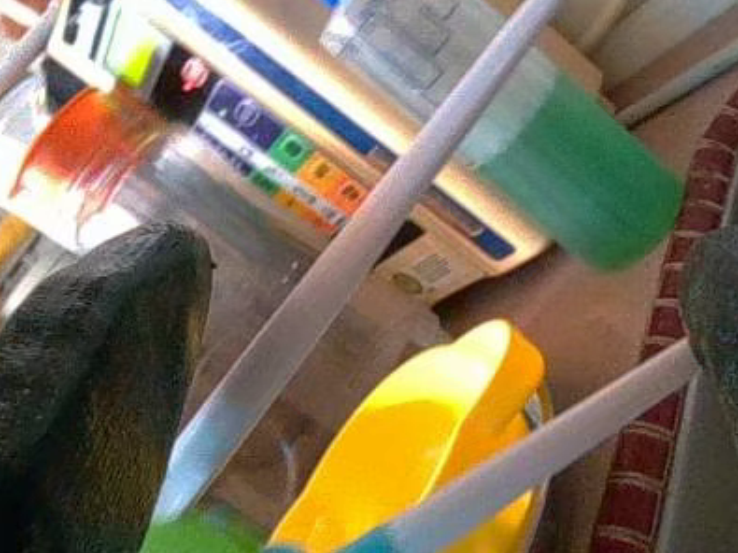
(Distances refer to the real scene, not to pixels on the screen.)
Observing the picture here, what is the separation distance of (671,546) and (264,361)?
19.2 cm

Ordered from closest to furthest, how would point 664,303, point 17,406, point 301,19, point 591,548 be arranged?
point 17,406 < point 591,548 < point 664,303 < point 301,19

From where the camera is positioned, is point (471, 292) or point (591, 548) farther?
point (471, 292)

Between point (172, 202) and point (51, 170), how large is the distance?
0.207ft

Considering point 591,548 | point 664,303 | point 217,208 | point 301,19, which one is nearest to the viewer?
point 591,548

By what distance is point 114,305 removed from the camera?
0.075 m

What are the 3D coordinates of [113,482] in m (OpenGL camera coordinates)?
(-0.023, -0.019, -0.072)

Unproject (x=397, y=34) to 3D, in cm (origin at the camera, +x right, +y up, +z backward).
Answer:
(1.1, 9.7, -29.5)

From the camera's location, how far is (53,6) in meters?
0.453

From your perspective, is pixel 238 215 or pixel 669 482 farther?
pixel 238 215

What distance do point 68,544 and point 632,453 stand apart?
237mm

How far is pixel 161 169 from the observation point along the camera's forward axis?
0.404 m

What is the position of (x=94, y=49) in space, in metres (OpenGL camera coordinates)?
(-0.150, 0.124, -0.408)

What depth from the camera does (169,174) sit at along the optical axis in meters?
0.404

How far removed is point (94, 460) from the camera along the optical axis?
0.068m

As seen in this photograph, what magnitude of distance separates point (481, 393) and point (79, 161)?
0.252 metres

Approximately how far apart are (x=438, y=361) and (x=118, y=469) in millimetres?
243

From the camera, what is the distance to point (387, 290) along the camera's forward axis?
0.439 meters

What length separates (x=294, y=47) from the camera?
0.336 metres

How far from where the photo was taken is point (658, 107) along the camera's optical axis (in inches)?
15.74

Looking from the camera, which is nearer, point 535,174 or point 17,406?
point 17,406

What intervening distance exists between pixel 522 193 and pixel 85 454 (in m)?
0.282

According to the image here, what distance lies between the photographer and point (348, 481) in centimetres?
33.4
